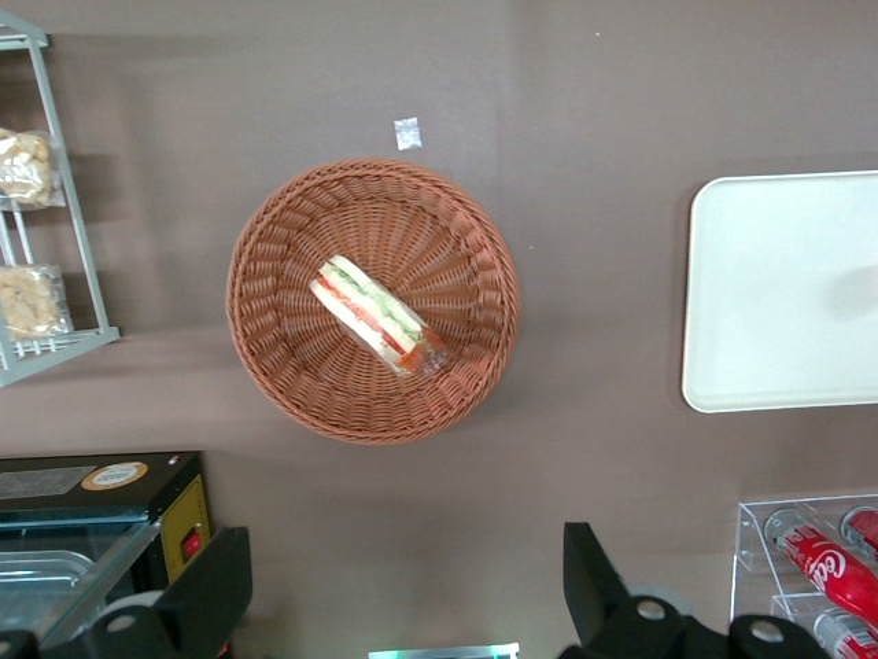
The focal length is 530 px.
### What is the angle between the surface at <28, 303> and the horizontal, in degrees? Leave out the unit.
7

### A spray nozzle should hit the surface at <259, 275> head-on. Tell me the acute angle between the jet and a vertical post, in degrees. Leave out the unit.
60

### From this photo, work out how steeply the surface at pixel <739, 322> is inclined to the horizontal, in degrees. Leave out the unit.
1

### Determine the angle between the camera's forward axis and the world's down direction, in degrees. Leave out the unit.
12

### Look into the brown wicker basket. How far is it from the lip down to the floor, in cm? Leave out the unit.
4.7

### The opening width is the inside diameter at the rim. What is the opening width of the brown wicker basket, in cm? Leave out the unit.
27.4

